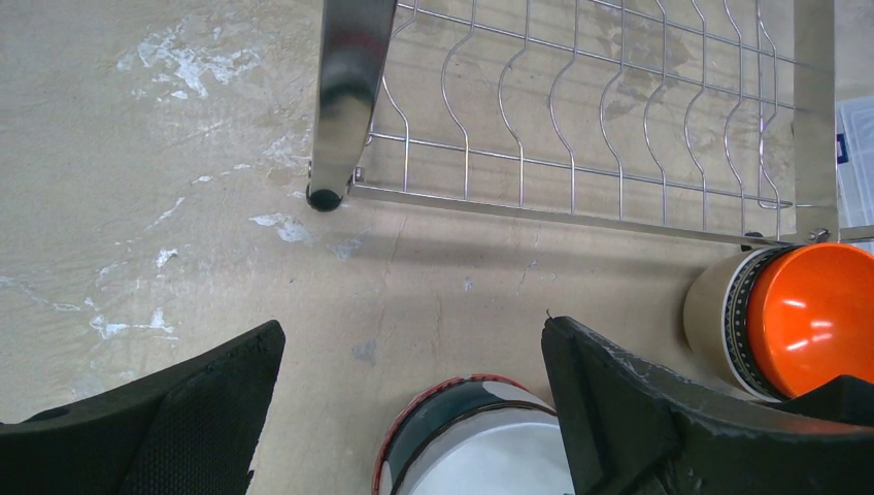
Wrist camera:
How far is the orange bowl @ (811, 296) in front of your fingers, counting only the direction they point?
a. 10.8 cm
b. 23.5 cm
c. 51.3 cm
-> a.
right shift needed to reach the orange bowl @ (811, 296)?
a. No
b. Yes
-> b.
